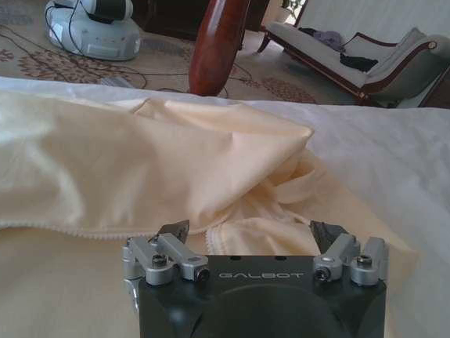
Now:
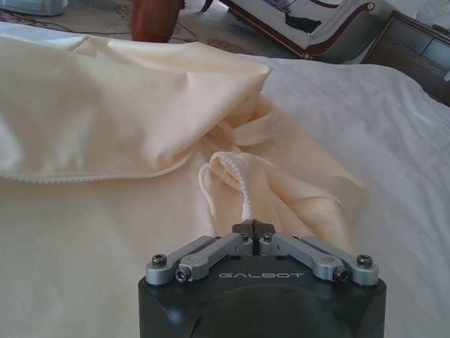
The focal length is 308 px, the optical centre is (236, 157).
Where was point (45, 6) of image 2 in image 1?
[120, 53]
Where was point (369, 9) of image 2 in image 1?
[431, 47]
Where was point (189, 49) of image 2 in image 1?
[236, 110]
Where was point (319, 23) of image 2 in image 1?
[376, 62]
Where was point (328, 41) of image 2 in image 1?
[385, 79]
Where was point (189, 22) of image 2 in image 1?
[246, 62]
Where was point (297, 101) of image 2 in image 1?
[344, 153]
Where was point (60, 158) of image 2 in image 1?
[114, 213]
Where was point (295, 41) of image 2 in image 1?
[350, 79]
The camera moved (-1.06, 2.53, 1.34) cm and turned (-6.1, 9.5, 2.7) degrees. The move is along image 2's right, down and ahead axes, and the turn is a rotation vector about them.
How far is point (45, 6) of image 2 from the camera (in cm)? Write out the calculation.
Same point in image 1: (120, 53)
Lens distortion: small
With the camera's turn undone = (120, 53) rotated by (6.1, -9.5, -2.7) degrees = (44, 12)
Disparity in y = 12 - 6 = 6 px, too small to triangulate
Estimated depth ≈ 177.9 cm
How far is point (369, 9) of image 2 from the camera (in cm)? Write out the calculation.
Same point in image 1: (431, 47)
Lens distortion: small
With the camera's turn undone = (431, 47) rotated by (6.1, -9.5, -2.7) degrees = (367, 12)
Disparity in y = 12 - 9 = 3 px, too small to triangulate
Estimated depth ≈ 243.6 cm
